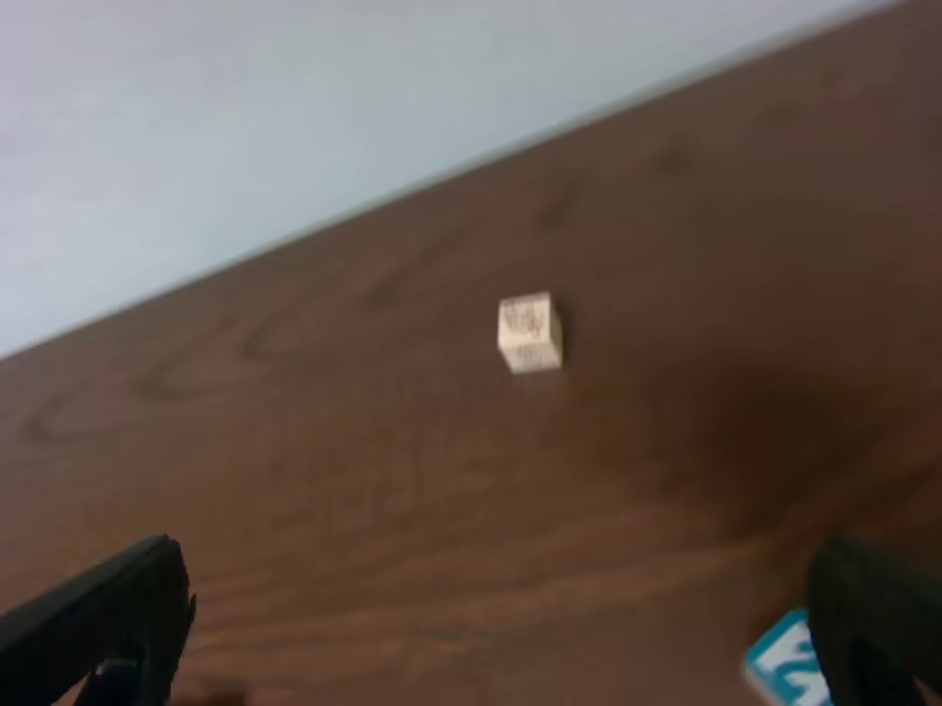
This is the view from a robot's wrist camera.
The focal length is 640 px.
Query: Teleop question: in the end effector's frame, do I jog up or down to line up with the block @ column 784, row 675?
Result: down
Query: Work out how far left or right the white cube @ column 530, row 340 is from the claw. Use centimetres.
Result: 2.1 centimetres to the right
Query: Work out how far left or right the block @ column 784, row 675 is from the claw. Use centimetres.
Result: 10.5 centimetres to the right
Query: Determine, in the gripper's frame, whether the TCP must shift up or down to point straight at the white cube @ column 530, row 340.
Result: down
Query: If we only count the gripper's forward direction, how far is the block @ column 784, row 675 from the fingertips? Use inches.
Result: 3.4 inches
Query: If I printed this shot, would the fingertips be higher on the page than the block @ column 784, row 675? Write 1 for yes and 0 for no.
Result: 1
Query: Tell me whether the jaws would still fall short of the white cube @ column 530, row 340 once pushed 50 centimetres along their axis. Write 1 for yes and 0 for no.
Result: 0
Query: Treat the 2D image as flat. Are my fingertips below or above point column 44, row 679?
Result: above
